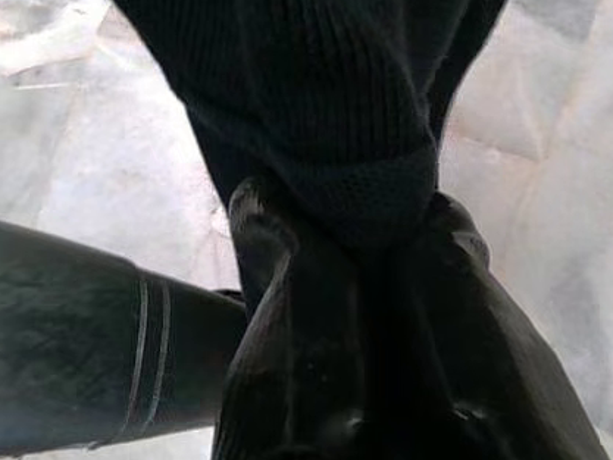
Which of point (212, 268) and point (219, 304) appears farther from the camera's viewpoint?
point (212, 268)

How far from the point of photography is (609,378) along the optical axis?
70.6 cm

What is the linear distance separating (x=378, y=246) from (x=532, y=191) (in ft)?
2.47

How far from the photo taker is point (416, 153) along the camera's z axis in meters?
0.07

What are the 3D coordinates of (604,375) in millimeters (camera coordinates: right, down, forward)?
(364, 178, 709)

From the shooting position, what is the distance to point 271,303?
2.57 inches

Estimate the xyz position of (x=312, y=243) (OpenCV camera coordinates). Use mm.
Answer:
(1, 2, 70)

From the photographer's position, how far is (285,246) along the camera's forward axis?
7.1 cm

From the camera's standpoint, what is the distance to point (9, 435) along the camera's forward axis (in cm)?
18.9

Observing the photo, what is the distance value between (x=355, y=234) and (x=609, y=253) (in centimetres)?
75.5

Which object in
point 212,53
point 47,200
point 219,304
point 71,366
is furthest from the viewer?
point 47,200

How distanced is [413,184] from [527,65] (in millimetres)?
803

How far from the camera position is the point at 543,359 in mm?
60

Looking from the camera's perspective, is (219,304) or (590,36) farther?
(590,36)

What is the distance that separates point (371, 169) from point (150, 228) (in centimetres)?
80.4

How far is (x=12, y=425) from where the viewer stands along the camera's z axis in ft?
0.62

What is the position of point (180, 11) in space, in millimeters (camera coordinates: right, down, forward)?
(-16, -28, 75)

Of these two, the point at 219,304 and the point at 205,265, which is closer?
the point at 219,304

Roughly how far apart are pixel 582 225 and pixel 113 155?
2.160 feet

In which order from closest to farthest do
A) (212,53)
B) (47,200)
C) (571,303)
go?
(212,53)
(571,303)
(47,200)

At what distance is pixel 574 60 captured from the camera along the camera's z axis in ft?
2.55

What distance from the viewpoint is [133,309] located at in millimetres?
223

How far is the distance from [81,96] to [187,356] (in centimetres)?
77.0
